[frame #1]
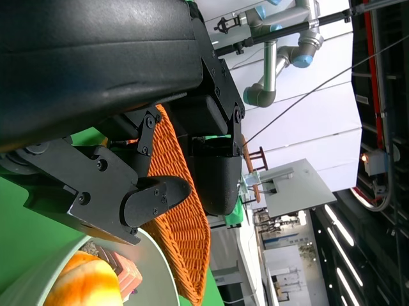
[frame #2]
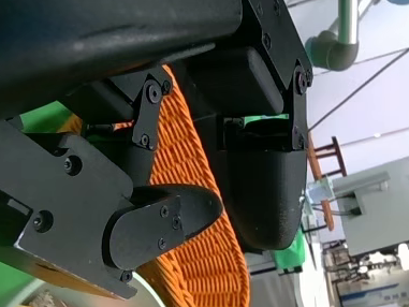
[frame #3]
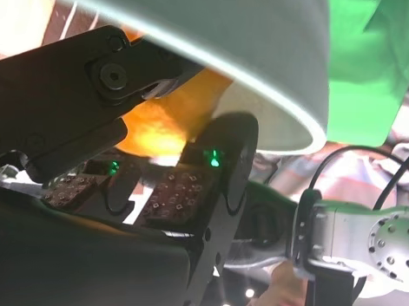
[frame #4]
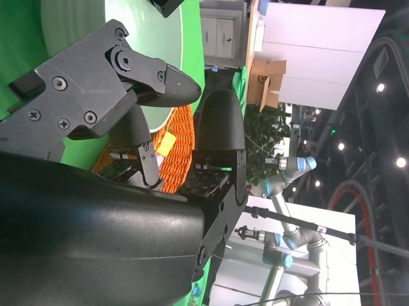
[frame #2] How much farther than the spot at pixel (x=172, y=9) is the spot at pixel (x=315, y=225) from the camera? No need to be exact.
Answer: 1.1 m behind.
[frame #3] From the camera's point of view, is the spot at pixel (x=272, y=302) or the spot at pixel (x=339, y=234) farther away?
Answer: The spot at pixel (x=272, y=302), by depth.
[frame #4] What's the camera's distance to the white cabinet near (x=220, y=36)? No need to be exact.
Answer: The white cabinet near (x=220, y=36) sits about 2.1 m away.
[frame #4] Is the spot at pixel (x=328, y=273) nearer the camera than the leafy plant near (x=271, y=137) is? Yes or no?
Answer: yes
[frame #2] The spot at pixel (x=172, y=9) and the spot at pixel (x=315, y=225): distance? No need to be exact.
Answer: Around 1.1 m.
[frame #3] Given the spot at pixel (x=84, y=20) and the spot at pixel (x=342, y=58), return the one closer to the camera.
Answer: The spot at pixel (x=84, y=20) is the nearer one.
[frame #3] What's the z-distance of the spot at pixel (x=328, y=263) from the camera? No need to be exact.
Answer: About 0.3 m from the camera.
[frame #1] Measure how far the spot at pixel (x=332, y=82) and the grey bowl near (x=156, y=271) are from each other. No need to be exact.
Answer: Straight line: 1.9 m.
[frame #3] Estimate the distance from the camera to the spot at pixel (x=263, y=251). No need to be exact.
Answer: It's 0.3 m away.
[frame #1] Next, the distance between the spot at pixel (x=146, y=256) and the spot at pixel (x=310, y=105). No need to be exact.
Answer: Somewhere around 1.9 m.
